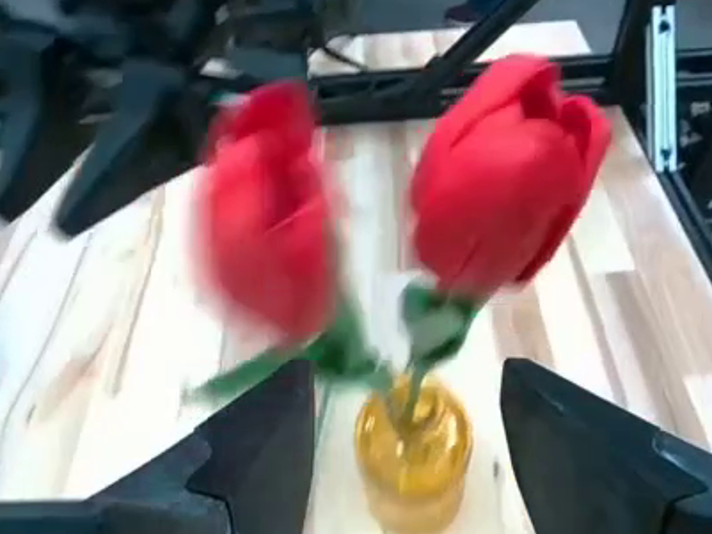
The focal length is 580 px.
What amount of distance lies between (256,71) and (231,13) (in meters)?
0.082

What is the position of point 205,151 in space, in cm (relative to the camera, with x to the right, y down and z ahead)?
(-7.1, -5.4, 27.3)

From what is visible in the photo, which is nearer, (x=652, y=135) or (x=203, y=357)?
(x=203, y=357)

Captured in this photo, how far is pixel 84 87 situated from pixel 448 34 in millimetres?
546

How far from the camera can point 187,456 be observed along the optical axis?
0.221ft

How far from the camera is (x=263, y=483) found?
0.070 meters

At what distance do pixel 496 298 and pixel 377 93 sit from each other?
284mm

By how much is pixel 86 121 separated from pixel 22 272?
0.313 m

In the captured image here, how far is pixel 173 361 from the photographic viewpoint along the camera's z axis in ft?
1.484

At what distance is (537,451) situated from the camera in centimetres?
8.8

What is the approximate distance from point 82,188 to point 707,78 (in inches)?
24.80

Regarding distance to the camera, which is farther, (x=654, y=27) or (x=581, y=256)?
(x=654, y=27)

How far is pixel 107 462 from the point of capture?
40.1cm

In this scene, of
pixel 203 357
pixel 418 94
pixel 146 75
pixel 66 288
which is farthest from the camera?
pixel 418 94

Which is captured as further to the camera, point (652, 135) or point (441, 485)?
point (652, 135)

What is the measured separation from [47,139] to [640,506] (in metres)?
0.270

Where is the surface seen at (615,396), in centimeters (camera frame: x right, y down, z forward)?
(18.4, 9.2, 40.5)

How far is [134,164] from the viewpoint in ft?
0.812

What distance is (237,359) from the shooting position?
0.450 m

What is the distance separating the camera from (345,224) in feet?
1.758

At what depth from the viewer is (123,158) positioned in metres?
0.240

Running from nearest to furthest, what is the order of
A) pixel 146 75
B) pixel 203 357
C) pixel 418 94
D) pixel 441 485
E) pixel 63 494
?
pixel 146 75 → pixel 441 485 → pixel 63 494 → pixel 203 357 → pixel 418 94

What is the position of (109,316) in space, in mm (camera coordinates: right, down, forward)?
(-210, 43, 487)
